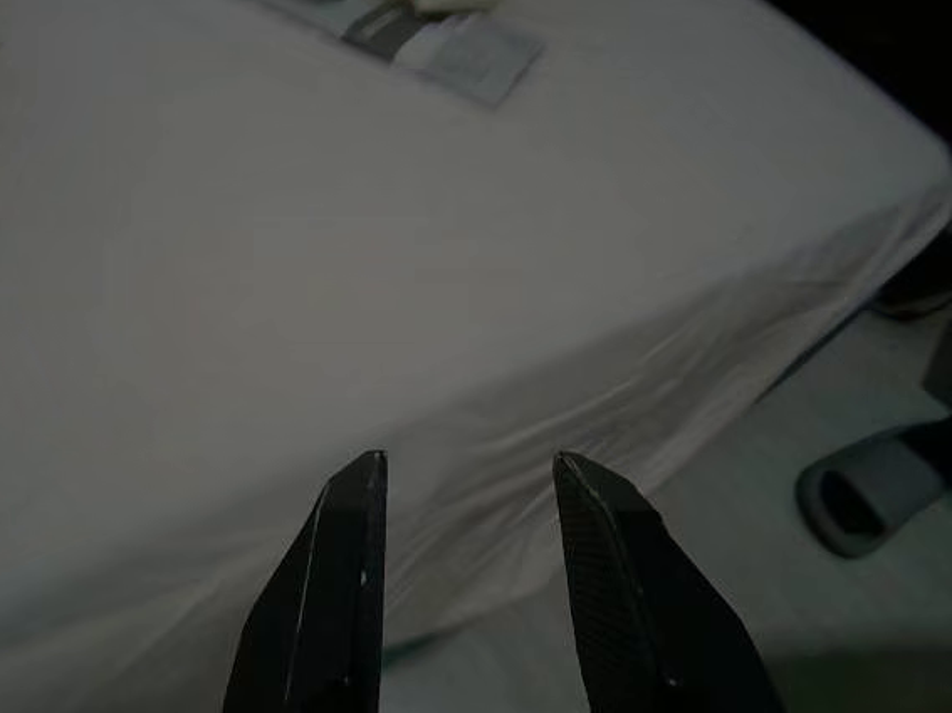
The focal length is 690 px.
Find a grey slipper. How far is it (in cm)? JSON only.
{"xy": [868, 494], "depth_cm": 84.2}
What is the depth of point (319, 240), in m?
0.338
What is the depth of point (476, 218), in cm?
38.1
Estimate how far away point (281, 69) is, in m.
0.424
